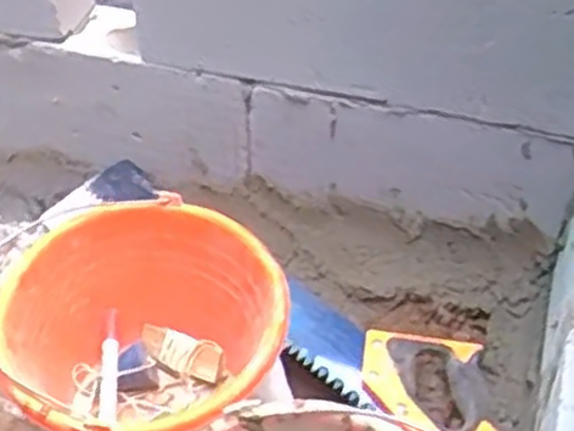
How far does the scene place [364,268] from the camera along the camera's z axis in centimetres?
103.8

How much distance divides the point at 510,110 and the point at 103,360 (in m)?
0.480

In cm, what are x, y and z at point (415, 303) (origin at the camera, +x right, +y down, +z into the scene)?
(15.1, 10.4, 102.5)

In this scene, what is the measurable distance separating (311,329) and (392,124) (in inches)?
9.57

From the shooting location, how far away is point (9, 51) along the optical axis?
103.8cm

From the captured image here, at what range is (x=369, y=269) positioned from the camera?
103.9 centimetres

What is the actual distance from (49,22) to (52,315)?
37.6 centimetres

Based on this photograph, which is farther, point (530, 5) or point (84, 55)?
point (84, 55)

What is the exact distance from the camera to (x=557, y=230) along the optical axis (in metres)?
0.971

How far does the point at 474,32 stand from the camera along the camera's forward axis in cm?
84.1

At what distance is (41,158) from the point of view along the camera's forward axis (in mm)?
1147

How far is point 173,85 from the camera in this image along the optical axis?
99.1cm

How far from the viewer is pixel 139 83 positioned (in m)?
1.005

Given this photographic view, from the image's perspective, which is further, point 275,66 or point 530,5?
point 275,66

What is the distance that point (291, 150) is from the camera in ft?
3.313

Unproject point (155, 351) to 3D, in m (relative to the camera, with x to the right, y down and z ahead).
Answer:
(-0.133, 0.136, 0.851)

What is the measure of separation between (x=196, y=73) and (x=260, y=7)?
0.411ft

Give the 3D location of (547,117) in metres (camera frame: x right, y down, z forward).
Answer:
(0.264, -0.100, 0.879)

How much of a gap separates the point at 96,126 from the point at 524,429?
61.5cm

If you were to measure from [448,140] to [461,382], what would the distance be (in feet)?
0.844
